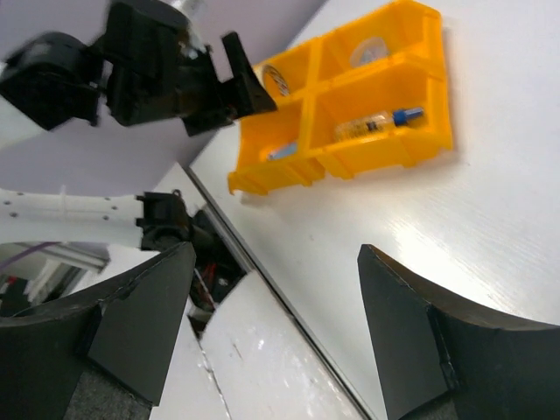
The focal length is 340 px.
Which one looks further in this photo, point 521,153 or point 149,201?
point 149,201

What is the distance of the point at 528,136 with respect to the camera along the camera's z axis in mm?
379

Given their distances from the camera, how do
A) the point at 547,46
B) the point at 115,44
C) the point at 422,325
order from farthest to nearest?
1. the point at 547,46
2. the point at 115,44
3. the point at 422,325

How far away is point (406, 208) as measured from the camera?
0.428 metres

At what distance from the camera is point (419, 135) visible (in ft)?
1.274

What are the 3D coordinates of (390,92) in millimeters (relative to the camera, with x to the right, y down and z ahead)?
(142, -159, 473)

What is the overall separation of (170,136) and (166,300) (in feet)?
2.312

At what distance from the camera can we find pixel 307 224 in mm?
508

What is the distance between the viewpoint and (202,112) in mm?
426

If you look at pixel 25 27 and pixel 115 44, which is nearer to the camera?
pixel 115 44

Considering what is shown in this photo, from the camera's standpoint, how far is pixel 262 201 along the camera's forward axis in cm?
58.7

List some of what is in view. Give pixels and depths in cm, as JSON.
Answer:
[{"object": "tray", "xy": [385, 157], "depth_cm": 44.5}]

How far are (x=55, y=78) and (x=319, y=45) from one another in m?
0.387

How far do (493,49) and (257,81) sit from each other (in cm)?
31.6

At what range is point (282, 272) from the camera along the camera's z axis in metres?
0.499

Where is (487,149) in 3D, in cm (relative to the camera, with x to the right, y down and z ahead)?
(23.5, -6.8, 40.0)

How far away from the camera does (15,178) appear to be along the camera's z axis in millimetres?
656

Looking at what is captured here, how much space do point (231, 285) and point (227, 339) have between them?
80 millimetres
